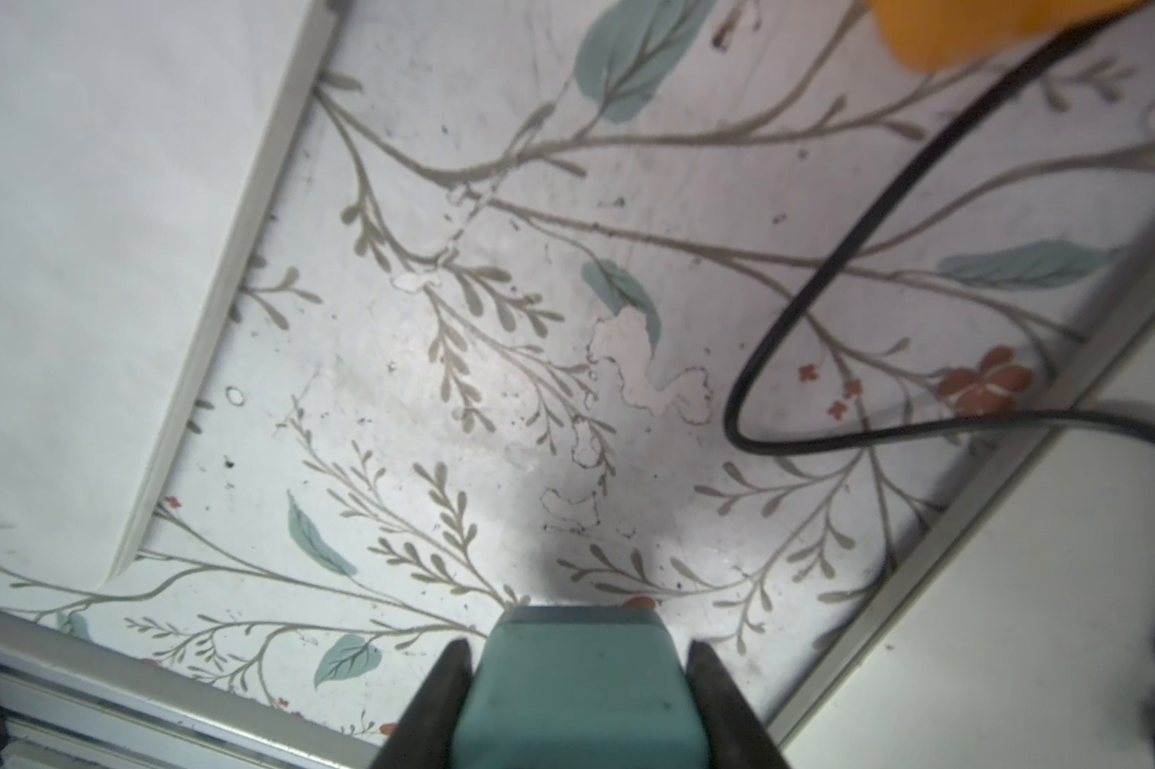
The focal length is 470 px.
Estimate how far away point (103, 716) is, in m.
0.179
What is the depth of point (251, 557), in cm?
13.6
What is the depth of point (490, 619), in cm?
13.6
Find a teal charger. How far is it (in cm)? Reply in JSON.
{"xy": [578, 713], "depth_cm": 7.1}
